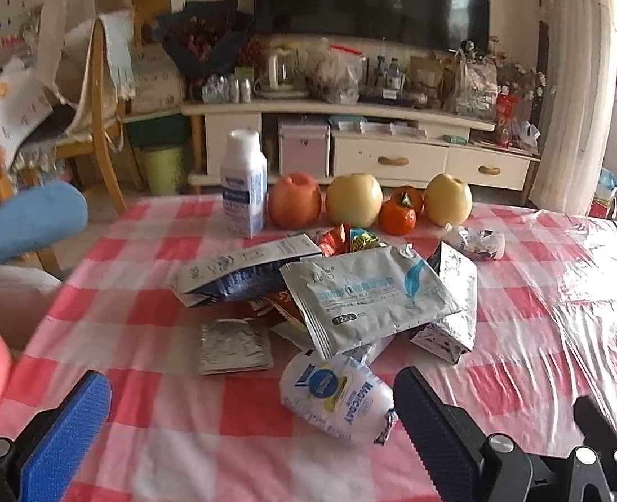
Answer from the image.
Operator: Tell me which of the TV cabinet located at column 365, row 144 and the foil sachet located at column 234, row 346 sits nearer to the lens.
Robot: the foil sachet
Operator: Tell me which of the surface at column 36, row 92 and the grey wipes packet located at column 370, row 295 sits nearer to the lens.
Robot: the grey wipes packet located at column 370, row 295
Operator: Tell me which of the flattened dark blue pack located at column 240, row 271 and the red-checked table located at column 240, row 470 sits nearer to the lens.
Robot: the red-checked table
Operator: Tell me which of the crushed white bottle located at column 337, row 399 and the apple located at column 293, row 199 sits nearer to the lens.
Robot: the crushed white bottle
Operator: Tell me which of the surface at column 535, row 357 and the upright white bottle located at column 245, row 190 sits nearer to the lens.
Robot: the surface at column 535, row 357
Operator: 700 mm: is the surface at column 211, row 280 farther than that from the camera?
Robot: no
